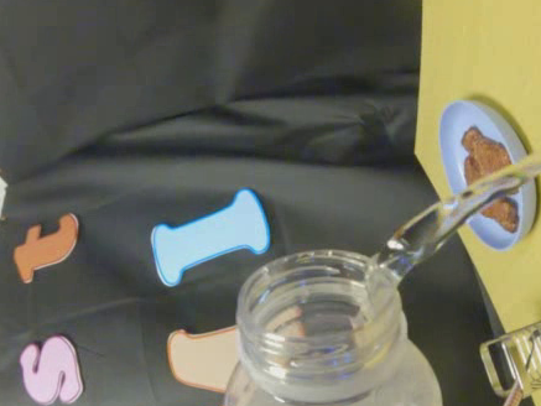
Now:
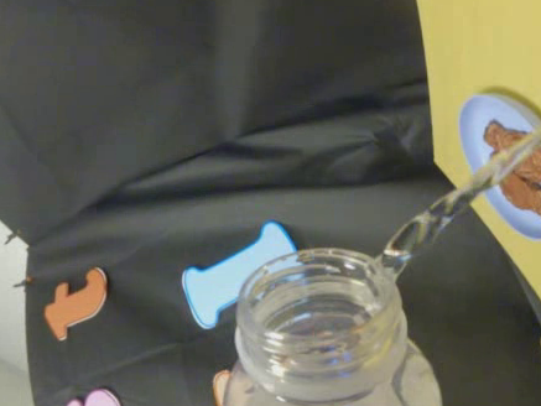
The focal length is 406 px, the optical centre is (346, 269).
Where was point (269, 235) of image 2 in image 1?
[242, 202]
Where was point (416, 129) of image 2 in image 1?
[403, 118]
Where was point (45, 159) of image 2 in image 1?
[36, 104]
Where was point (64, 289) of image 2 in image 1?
[37, 231]
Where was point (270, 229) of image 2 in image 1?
[244, 196]
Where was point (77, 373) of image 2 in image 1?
[38, 317]
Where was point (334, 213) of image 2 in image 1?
[309, 189]
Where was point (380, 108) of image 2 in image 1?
[371, 92]
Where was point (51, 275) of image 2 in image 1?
[25, 216]
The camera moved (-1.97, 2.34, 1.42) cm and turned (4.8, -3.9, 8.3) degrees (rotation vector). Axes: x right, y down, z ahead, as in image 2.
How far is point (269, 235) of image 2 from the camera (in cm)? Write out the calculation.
Same point in image 1: (242, 202)
Lens distortion: too large to triangulate
Estimated depth ~ 87.6 cm
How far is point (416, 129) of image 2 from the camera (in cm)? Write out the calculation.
Same point in image 1: (403, 118)
Lens distortion: too large to triangulate
Estimated depth ~ 87.9 cm
